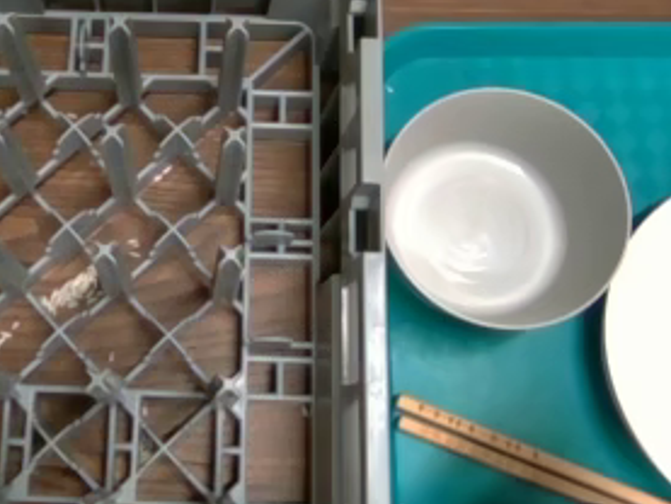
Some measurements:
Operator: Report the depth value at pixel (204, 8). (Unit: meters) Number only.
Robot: 0.425
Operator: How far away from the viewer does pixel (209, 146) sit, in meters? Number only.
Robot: 0.413
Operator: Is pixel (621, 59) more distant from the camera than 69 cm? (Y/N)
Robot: N.
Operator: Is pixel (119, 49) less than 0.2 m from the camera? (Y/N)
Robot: N.
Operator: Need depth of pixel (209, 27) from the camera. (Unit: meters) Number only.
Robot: 0.426
